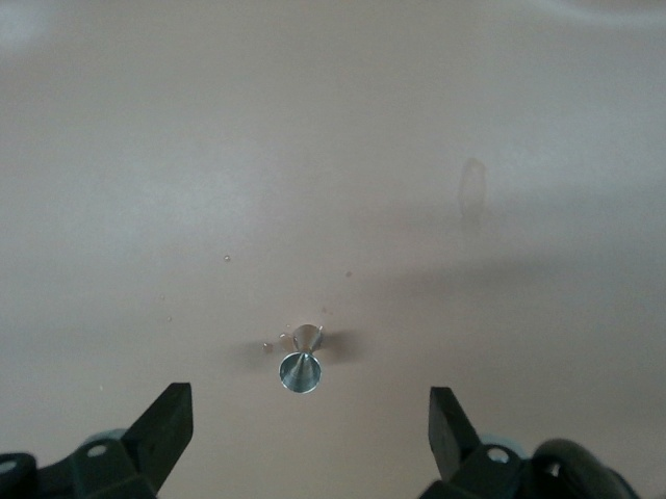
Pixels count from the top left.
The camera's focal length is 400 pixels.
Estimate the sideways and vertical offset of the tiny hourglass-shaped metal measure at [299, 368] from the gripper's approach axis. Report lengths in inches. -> 1.3 inches left / 3.8 inches down
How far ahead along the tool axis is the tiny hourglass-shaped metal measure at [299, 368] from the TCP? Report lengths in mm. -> 294 millimeters
